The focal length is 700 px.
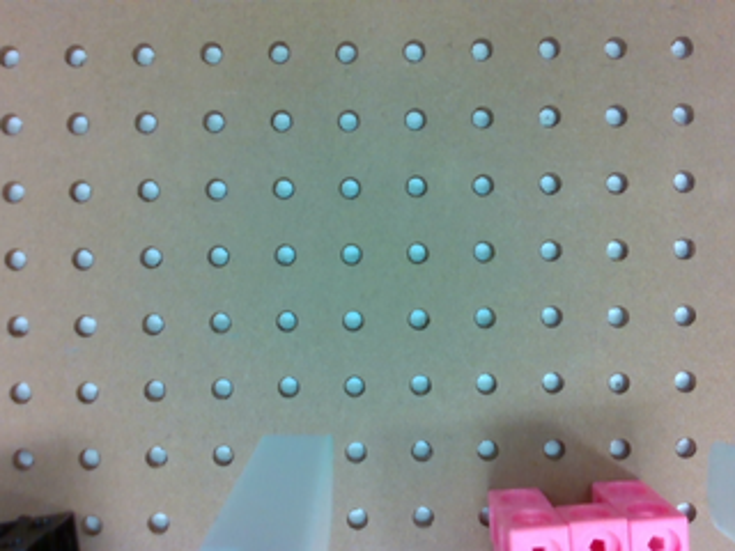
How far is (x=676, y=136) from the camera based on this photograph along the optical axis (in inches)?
10.62

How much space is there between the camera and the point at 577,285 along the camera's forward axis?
270mm

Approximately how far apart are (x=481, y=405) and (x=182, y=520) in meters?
0.123

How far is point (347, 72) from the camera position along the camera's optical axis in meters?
0.268

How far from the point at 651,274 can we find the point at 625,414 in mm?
55

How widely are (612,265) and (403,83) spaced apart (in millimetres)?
106

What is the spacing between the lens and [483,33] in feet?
0.879

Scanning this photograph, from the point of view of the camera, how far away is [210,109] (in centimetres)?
26.8

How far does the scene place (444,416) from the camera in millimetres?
271

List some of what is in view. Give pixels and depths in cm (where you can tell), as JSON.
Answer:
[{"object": "black brick", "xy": [28, 536]}, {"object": "pink block", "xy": [586, 522], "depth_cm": 23.3}]

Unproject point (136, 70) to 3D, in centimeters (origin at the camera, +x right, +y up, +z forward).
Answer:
(-8.8, 7.7, 26.7)

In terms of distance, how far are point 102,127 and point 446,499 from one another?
0.193m

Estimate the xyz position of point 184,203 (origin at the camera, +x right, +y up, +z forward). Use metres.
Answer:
(-0.070, 0.027, 0.269)

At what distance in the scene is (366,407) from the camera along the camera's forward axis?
271mm

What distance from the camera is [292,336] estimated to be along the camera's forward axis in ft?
0.886
